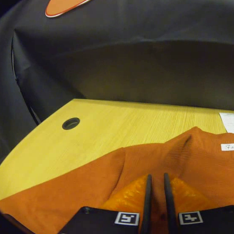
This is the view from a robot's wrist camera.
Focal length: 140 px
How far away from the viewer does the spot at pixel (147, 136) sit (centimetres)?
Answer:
about 26.7 cm
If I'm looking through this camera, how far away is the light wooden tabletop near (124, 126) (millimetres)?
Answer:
about 313 mm
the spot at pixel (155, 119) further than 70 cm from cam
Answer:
no
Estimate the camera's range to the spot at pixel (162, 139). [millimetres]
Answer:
about 249 mm
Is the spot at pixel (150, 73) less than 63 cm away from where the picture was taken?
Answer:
yes
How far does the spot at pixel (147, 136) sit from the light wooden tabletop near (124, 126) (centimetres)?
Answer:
about 6.8 cm
